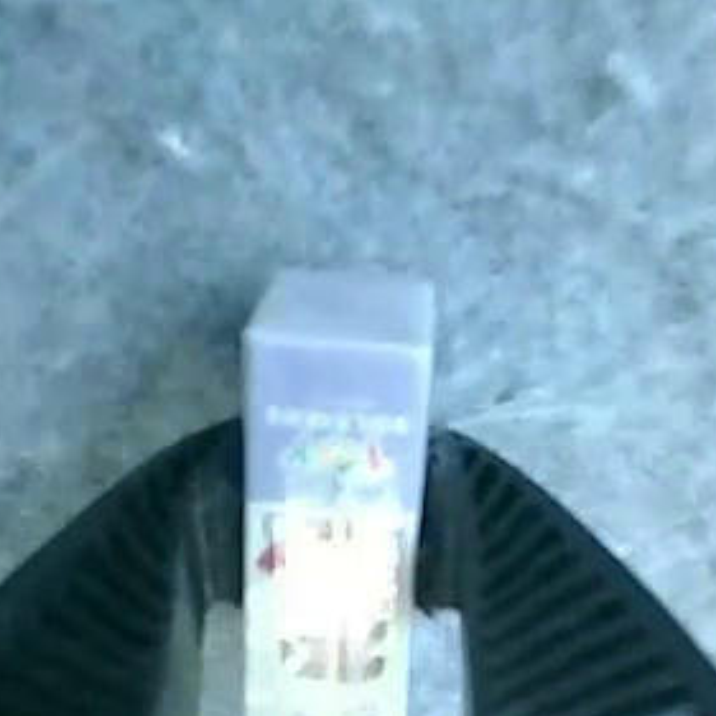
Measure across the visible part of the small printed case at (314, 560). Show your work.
True size ≈ 1.6 cm
Edge pixels: (245, 560), (414, 560)
Apparent size = 414 - 245 = 169 px
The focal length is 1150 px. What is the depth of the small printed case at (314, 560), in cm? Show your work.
Depth = focal length · true size / apparent size = 1150 · 1.6 / 169 = 10.9 cm
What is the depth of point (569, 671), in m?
0.09
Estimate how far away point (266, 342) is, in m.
0.10
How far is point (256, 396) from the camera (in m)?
0.11
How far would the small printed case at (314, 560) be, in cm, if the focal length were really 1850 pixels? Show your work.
Depth = focal length · true size / apparent size = 1850 · 1.6 / 169 = 17.5 cm
